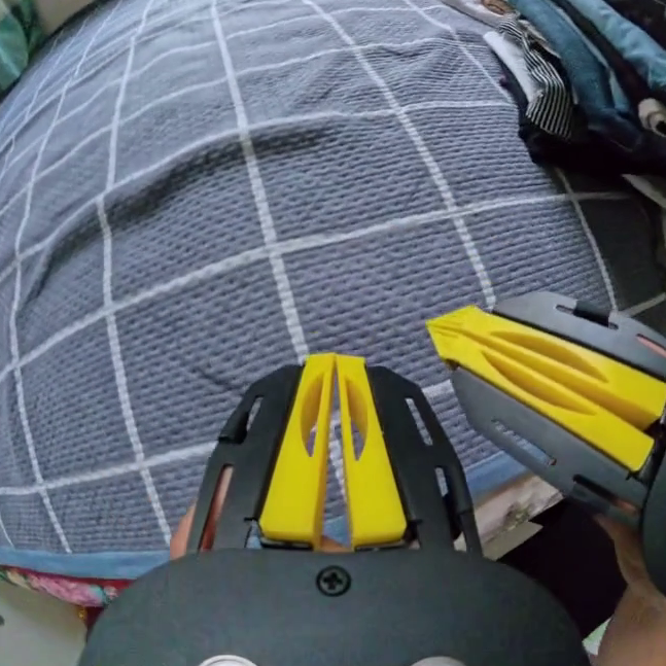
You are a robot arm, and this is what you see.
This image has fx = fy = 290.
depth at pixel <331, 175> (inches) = 11
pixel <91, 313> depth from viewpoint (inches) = 10
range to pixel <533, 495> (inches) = 9
